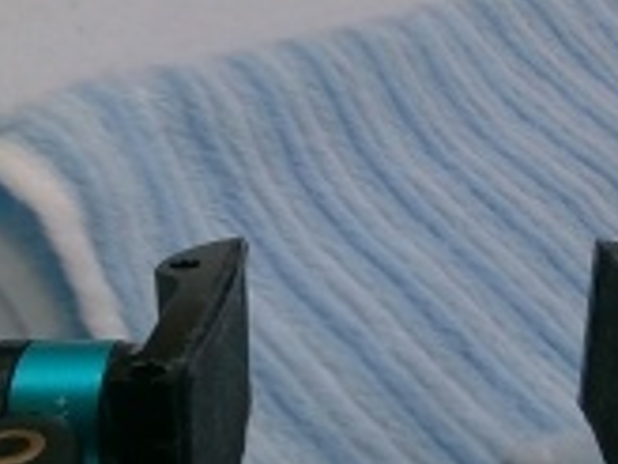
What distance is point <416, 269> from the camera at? That's 17.6 centimeters.
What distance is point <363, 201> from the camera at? That's 18.7 centimeters.
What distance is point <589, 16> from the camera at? That's 26.3 centimeters.
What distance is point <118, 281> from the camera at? That's 15.3 centimeters.
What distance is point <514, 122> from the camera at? That's 22.2 centimeters.
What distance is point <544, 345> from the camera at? That's 17.1 centimeters.
